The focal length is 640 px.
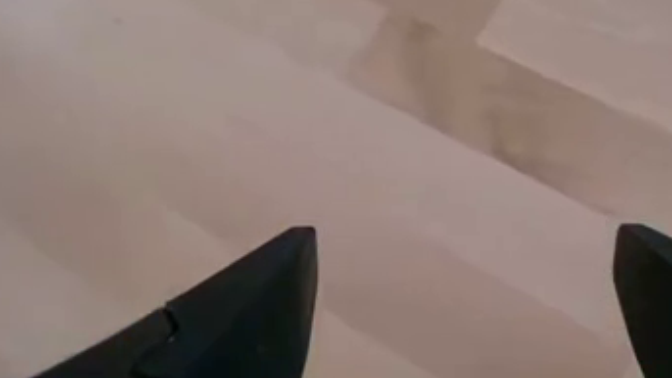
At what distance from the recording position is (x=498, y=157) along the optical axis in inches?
10.99

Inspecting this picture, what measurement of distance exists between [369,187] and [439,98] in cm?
5.3

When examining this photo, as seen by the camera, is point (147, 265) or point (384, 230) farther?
point (147, 265)

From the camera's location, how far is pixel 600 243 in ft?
0.839

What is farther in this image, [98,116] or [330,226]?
[98,116]

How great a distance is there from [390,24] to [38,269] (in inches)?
8.05

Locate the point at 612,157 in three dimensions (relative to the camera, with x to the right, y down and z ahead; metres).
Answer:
(0.121, -0.013, 0.266)

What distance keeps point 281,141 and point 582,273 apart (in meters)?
0.150

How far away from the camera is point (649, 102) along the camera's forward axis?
10.58 inches

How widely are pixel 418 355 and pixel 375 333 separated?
2.0cm

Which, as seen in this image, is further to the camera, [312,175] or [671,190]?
[312,175]

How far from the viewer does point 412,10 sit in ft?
1.034

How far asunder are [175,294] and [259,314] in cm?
22.8

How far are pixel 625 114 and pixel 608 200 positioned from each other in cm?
4.2

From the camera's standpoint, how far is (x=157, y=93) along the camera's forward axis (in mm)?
337

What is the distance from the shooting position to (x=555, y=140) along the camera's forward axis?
0.902ft

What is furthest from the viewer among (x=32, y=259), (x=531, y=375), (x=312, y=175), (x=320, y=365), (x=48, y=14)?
(x=48, y=14)

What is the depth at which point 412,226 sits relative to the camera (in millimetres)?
279

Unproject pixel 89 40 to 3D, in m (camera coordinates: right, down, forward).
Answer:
(-0.132, -0.081, 0.359)

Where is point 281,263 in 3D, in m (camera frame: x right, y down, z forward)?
(-0.007, 0.010, 0.091)

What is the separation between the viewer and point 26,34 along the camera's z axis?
37.2cm

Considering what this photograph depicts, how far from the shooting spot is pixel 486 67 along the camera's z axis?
0.295 meters

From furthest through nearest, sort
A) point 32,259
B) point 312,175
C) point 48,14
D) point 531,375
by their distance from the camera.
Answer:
point 48,14, point 32,259, point 312,175, point 531,375
